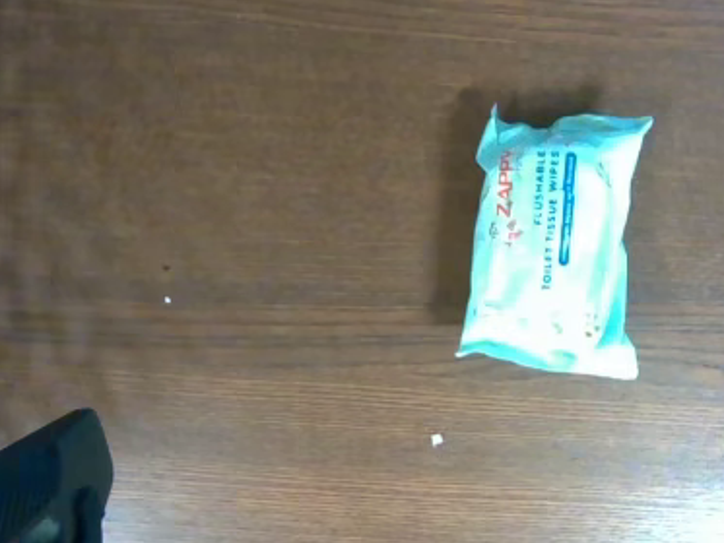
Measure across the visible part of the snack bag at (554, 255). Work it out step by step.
True size ≈ 11.8 cm
Opposite edges: (546, 369), (564, 118)
Size in pixels = √((564 - 546)² + (369 - 118)²) = 252 px
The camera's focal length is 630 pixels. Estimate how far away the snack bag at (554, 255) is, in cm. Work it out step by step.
Distance = focal length × true size / size in pixels = 630 × 11.8 / 252 = 29.5 cm
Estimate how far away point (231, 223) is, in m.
0.317
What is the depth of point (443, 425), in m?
0.321
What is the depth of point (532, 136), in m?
0.293
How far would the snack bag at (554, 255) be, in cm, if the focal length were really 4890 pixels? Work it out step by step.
Distance = focal length × true size / size in pixels = 4890 × 11.8 / 252 = 229.0 cm
